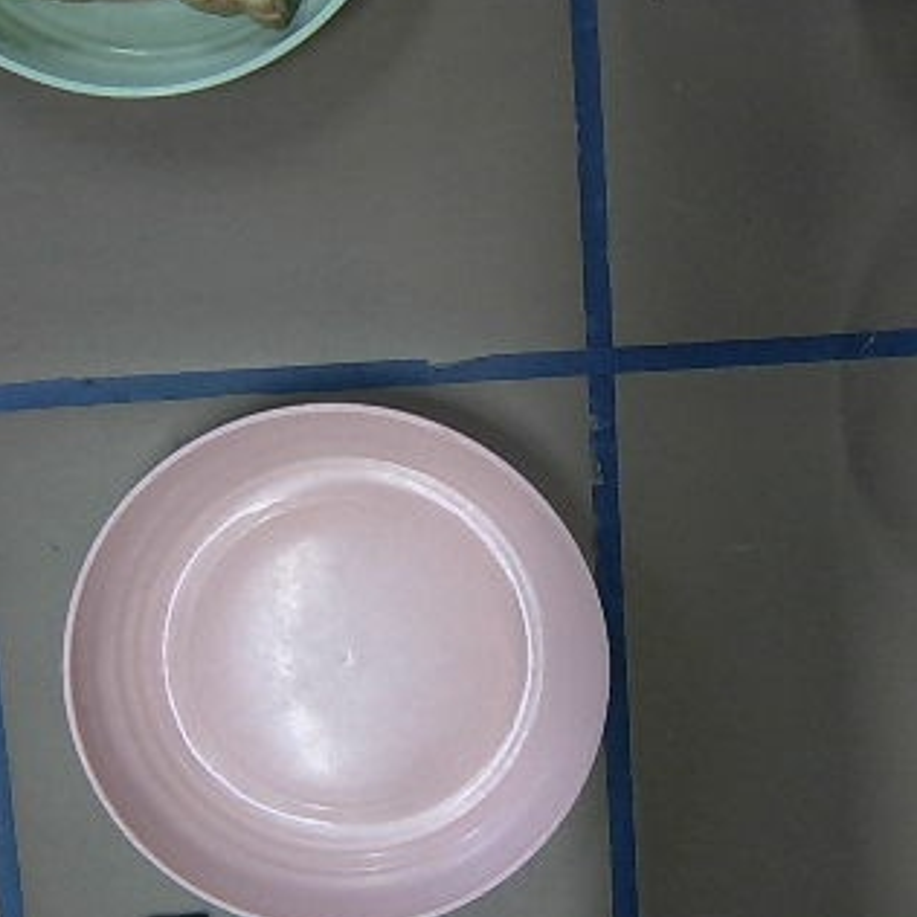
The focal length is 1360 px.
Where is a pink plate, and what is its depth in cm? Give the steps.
Location: (340, 639)
Endpoints: (65, 667), (605, 667)
Apparent span = 605 - 65 = 540 px
Real span ≈ 20.7 cm
Depth = focal length * real span / apparent span = 1360 * 20.7 / 540 = 52.1 cm
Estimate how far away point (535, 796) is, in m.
0.526
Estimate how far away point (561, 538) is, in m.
0.521
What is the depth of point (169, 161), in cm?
49.6
